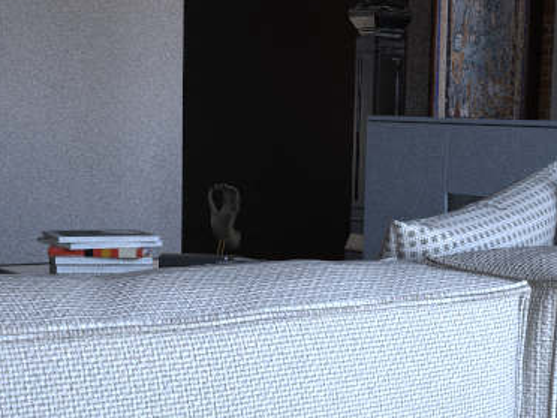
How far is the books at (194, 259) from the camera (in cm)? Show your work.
Edge pixels: (158, 260), (231, 260)
Actual size ≈ 20.5 cm
Apparent size = 231 - 158 = 73 px
Focal length ≈ 1330 px
Depth = focal length · actual size / apparent size = 1330 · 20.5 / 73 = 373.5 cm
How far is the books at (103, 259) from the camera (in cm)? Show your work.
Edge pixels: (50, 258), (158, 258)
Actual size ≈ 28.7 cm
Apparent size = 158 - 50 = 108 px
Depth = focal length · actual size / apparent size = 1330 · 28.7 / 108 = 353.4 cm
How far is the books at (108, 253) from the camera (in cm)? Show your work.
Edge pixels: (47, 251), (154, 253)
Actual size ≈ 28.2 cm
Apparent size = √((154 - 47)² + (253 - 251)²) = 107 px
Depth = focal length · actual size / apparent size = 1330 · 28.2 / 107 = 350.5 cm
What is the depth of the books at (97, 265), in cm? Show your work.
Edge pixels: (49, 266), (157, 265)
Actual size ≈ 28.7 cm
Apparent size = √((157 - 49)² + (266 - 265)²) = 108 px
Depth = focal length · actual size / apparent size = 1330 · 28.7 / 108 = 353.4 cm
